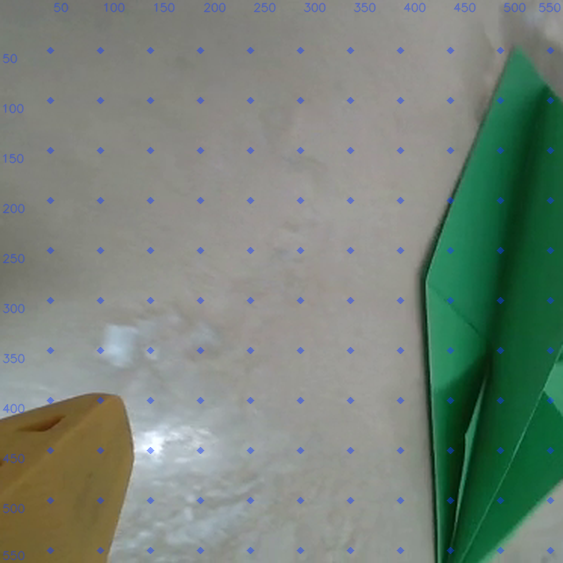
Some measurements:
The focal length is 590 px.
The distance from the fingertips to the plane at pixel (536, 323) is 12 centimetres.
